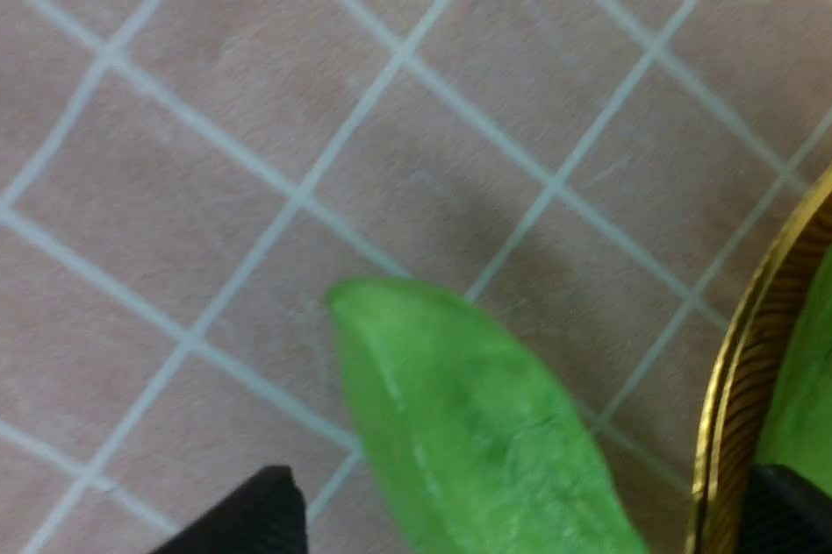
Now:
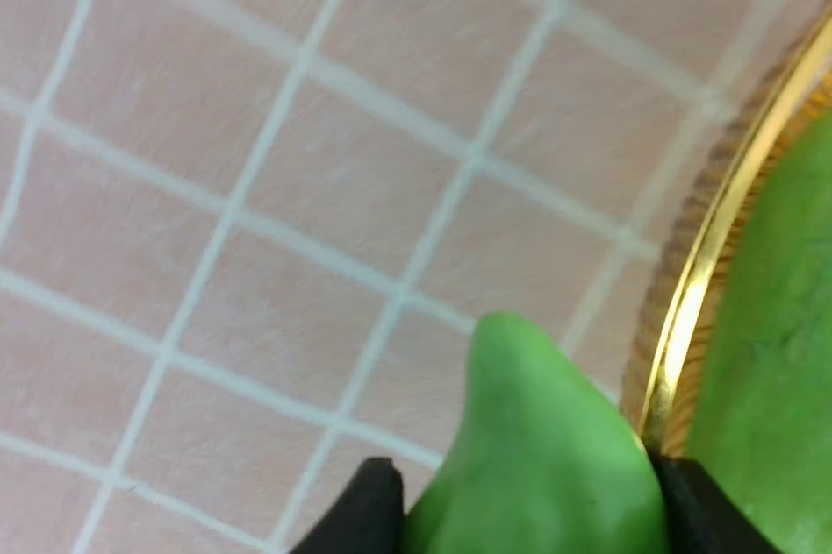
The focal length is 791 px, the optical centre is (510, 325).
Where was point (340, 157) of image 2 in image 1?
[423, 159]
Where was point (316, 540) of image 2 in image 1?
on the gripper
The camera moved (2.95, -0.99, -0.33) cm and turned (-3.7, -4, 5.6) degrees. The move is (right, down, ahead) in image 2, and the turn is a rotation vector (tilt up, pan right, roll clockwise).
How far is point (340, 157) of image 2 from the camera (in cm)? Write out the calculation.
Match in image 1: (423, 159)
Lens distortion: small
With the camera's turn undone = (423, 159) rotated by (3.7, 4, -5.6) degrees = (459, 113)
Disparity in x = 459 - 340 = 119 px
Pixels from centre = 459 - 510 = -51 px
Depth = (focal length * move right - pixels from centre * move ahead) / disparity = (791 * 2.95 - (-51) * (-0.33)) / 119 = (2333.45 - 16.83) / 119 = 2316.62 / 119 = 19.5 cm
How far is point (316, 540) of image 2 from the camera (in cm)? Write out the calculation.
Match in image 1: it moves with the camera, so can't triangulate
Depth by eye ≈ 9.2 cm
